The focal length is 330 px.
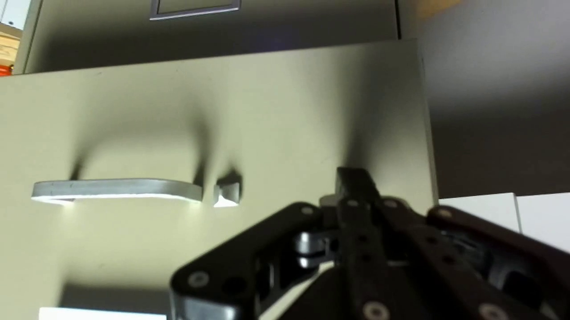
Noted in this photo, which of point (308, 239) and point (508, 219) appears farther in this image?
point (508, 219)

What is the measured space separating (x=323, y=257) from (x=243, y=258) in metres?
0.043

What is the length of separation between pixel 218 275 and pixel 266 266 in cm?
1.8

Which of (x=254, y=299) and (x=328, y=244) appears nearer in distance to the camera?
(x=254, y=299)

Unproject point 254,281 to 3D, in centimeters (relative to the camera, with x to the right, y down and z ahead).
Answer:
(-0.9, 3.3, 8.9)

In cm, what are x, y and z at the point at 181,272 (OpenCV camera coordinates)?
(-2.9, 3.0, 8.9)

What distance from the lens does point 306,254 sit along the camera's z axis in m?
0.123

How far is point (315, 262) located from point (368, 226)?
0.031 meters

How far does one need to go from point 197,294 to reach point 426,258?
61mm

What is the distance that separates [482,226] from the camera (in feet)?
0.367

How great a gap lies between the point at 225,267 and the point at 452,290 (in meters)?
0.057

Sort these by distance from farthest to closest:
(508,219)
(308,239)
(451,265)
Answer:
(508,219) → (308,239) → (451,265)

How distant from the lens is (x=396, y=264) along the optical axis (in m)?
0.099

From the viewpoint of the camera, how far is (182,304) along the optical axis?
7.8 cm

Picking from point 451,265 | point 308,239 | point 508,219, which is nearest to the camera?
point 451,265

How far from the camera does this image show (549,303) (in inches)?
3.56

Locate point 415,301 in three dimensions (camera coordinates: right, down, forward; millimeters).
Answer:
(32, 35, 82)

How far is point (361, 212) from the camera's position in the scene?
120 mm

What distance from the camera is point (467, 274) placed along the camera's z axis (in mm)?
82

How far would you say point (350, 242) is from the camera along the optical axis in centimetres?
9.5

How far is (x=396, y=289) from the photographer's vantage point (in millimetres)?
83

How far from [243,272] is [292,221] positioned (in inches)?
1.14
